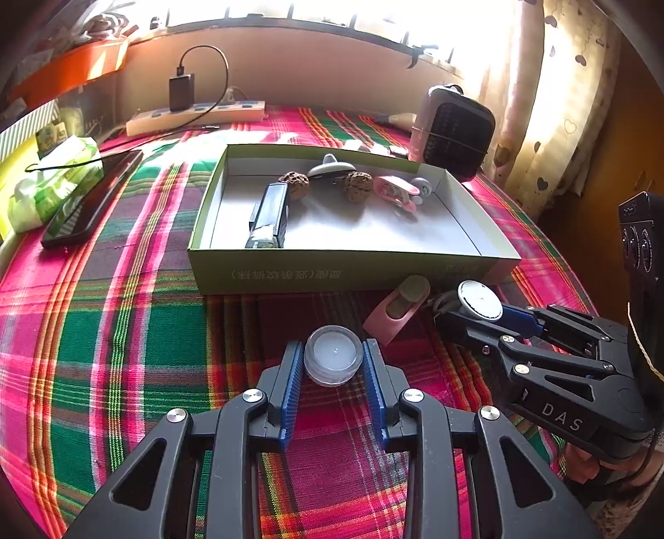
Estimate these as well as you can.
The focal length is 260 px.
Relative to the camera, the spot at pixel (307, 123) sits at a depth of 382 millimeters.
Relative to the camera, the spot at pixel (157, 191) sits at a depth of 191 millimeters.
Relative to the camera, the spot at pixel (179, 401) sits at a depth of 98 millimeters.
The distance from the camera to the spot at pixel (328, 323) exceeds that to the spot at pixel (157, 372) by 41 millimeters.
